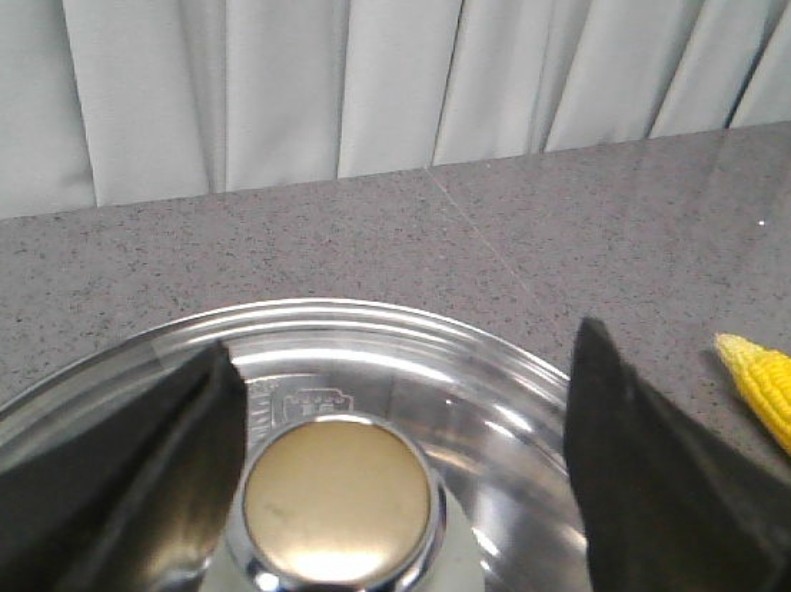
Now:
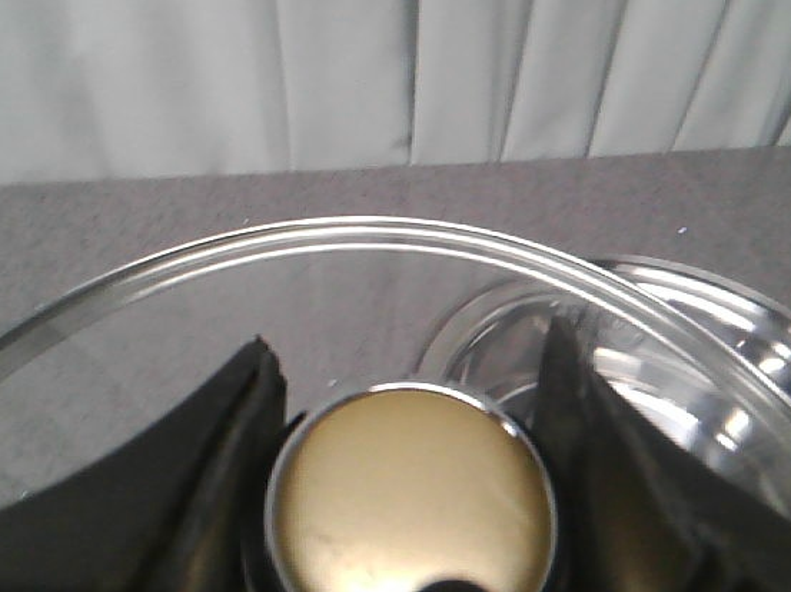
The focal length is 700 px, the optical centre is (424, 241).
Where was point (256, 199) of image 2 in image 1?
out of view
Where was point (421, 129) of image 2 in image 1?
[98, 155]
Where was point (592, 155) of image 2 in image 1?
[341, 175]
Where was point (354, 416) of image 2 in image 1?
moved
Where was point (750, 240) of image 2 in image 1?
[518, 261]
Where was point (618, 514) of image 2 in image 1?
on the gripper
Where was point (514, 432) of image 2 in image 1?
moved
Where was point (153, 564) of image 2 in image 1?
on the gripper
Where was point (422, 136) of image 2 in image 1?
[103, 164]
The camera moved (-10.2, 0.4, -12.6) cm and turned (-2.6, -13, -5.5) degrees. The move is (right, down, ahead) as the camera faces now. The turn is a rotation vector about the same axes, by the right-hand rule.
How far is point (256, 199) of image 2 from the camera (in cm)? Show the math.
Match in image 1: out of view, so can't triangulate
Depth ≈ 63.7 cm
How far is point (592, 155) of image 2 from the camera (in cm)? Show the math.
Match in image 1: (341, 175)
Lens distortion: small
Without the rotation = (341, 175) rotated by (2.6, 13, 5.5) degrees = (509, 143)
Shift in x = 509 − 592 = -83 px
Pixels from centre = 509 − 424 = 85 px
Depth = (focal length × move right − pixels from centre × move ahead) ÷ shift = (700 × (-10.2) − 85 × (-12.6)) ÷ (-83) = (-7140 − (-1071)) ÷ (-83) = -6069 ÷ (-83) = 73.1 cm
